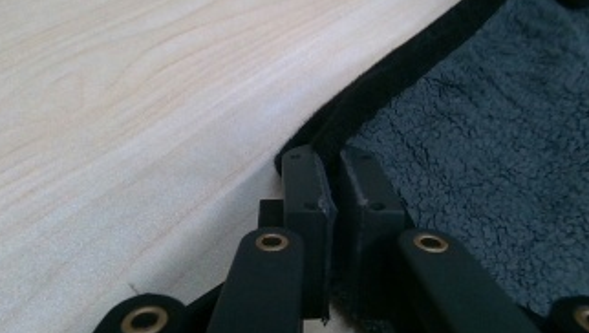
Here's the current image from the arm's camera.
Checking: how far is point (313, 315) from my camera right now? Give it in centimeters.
7.8
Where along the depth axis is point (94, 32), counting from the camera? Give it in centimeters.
13.8
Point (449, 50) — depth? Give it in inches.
5.9
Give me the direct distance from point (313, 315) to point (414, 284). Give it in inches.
0.9
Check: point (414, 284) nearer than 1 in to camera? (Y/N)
N
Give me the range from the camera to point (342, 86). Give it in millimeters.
136
